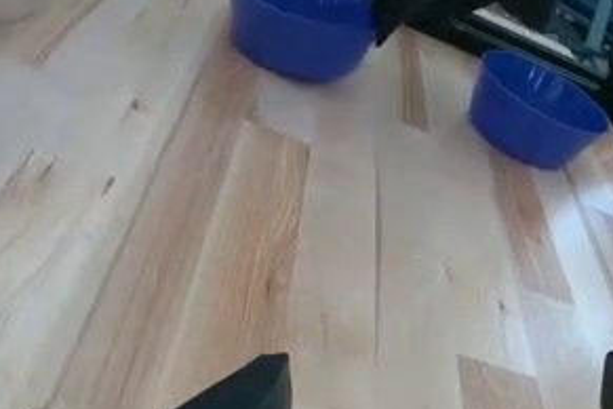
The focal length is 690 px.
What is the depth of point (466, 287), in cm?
38.8
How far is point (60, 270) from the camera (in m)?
0.273
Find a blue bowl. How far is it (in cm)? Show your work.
Pixel: (536, 114)
Opposite edges: (474, 88), (592, 139)
Size in pixels = sqrt((592 - 474)^2 + (139 - 88)^2) = 129 px
Actual size: about 10.2 cm
Depth = focal length * actual size / size in pixels = 690 * 10.2 / 129 = 54.6 cm
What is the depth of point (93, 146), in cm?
34.0
